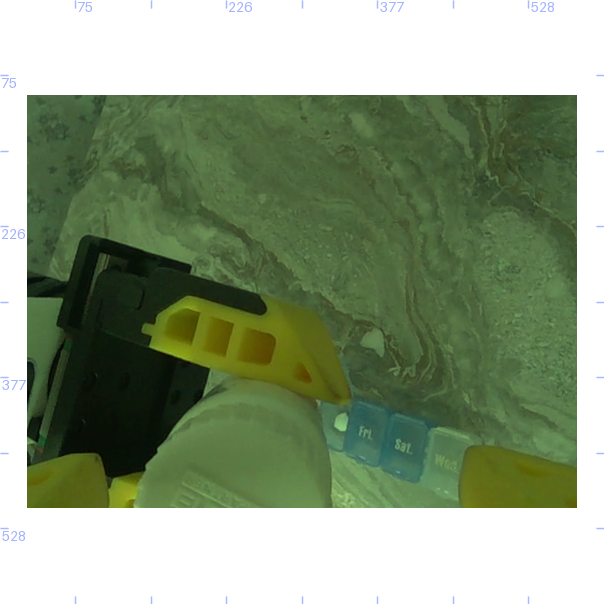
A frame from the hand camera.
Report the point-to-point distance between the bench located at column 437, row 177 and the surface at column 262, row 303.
approx. 255mm
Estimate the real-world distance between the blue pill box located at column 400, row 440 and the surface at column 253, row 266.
approx. 210mm
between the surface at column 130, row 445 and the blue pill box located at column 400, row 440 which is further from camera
the blue pill box located at column 400, row 440
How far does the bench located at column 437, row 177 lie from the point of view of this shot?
approx. 357mm
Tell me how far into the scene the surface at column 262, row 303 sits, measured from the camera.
approx. 147mm
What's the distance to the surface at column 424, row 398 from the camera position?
approx. 342mm
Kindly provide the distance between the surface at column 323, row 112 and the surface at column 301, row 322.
approx. 324mm
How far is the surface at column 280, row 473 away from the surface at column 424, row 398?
approx. 263mm
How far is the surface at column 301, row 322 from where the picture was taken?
approx. 153mm
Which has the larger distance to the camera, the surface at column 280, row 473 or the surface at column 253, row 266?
the surface at column 253, row 266
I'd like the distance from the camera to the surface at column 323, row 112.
approx. 426mm
